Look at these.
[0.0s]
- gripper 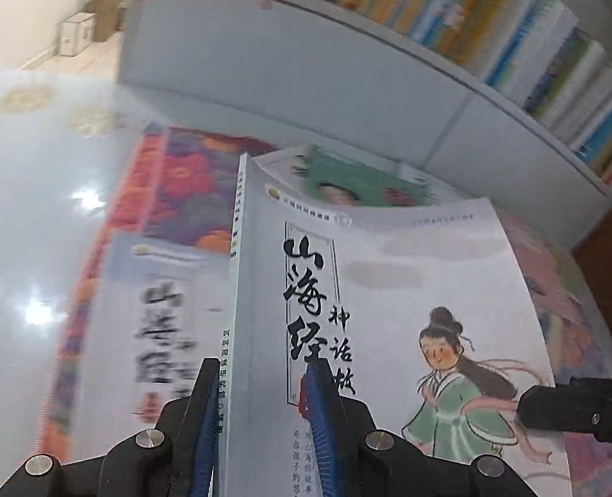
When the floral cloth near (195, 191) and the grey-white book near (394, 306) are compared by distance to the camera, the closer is the grey-white book.
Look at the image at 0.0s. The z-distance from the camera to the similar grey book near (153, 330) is 0.209 metres.
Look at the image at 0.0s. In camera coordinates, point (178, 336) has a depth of 0.213 metres.
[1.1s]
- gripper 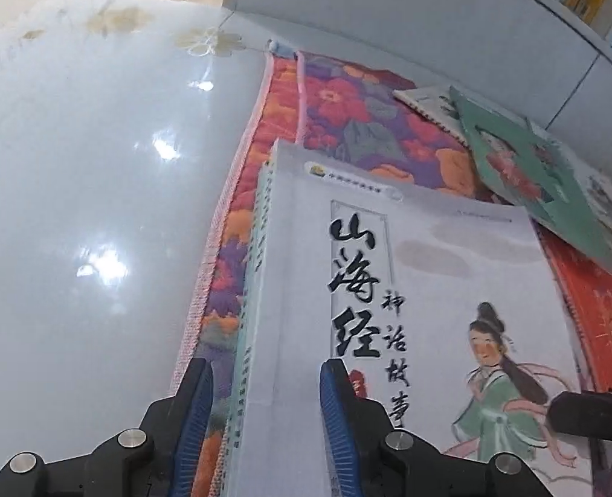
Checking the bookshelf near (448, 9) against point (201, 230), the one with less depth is point (201, 230).
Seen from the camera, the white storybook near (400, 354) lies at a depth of 0.140 metres.
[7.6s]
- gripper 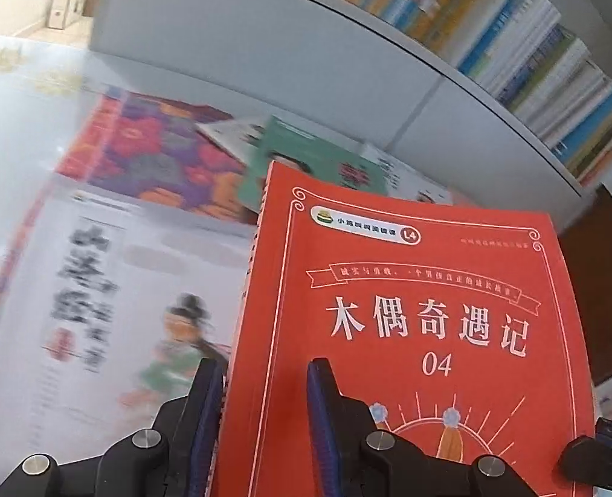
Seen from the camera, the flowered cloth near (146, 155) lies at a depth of 0.303 metres.
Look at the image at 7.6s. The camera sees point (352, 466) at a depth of 0.070 metres.
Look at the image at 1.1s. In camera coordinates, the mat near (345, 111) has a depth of 0.266 metres.
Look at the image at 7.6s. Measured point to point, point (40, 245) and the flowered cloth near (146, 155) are 0.146 metres apart.
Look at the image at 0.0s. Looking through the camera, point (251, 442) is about 0.102 metres away.
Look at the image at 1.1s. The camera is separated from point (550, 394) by 0.142 metres.
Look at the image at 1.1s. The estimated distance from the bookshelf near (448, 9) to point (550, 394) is 0.426 metres.
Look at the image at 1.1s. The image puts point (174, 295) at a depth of 0.155 metres.
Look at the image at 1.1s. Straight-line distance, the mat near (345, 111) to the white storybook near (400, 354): 0.191 metres.
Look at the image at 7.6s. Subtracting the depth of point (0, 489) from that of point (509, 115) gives 0.501 metres.
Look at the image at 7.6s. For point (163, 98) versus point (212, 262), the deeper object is point (163, 98).
